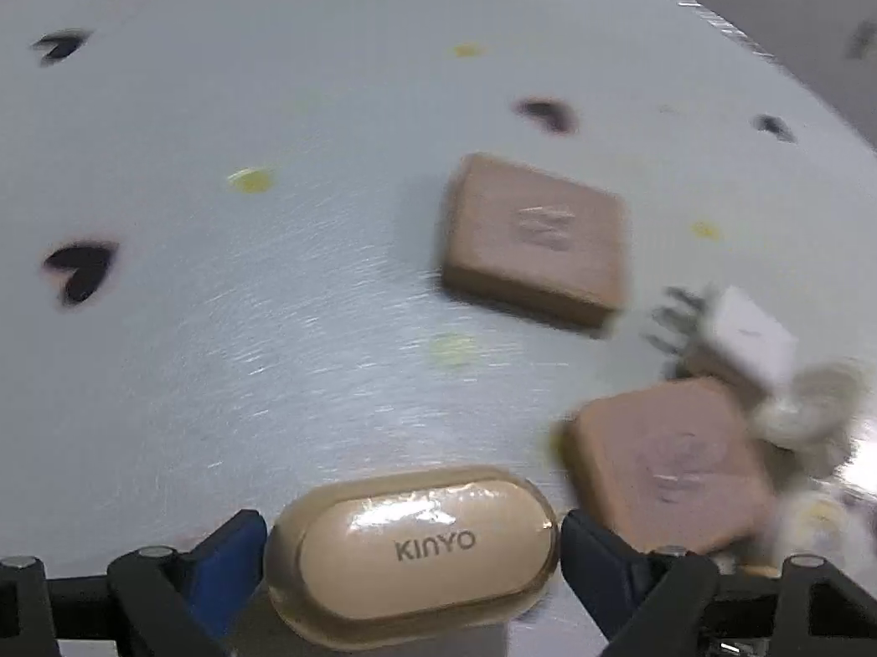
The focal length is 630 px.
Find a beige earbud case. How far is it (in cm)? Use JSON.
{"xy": [412, 557], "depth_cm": 13.6}
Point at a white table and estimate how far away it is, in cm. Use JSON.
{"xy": [165, 369], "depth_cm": 20.4}
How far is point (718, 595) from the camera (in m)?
0.089
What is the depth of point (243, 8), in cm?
30.2
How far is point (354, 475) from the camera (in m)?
0.202
